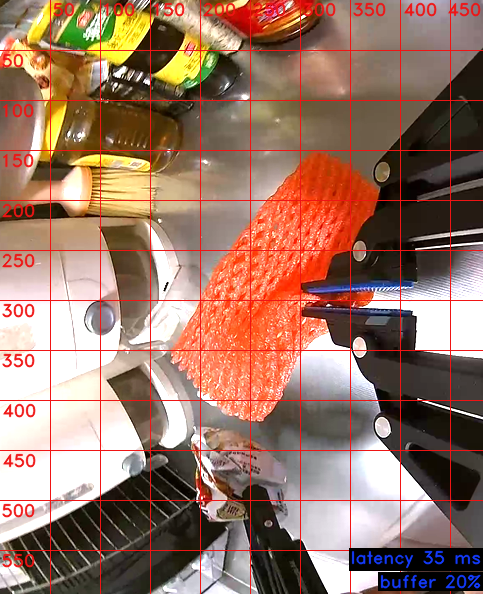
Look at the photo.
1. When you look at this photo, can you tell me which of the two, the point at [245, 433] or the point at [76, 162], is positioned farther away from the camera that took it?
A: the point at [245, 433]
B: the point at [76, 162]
A
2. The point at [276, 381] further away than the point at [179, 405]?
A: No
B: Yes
A
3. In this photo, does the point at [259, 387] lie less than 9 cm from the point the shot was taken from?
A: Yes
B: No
B
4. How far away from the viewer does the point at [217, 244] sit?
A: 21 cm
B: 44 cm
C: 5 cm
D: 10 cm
A
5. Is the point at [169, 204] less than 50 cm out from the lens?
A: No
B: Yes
B
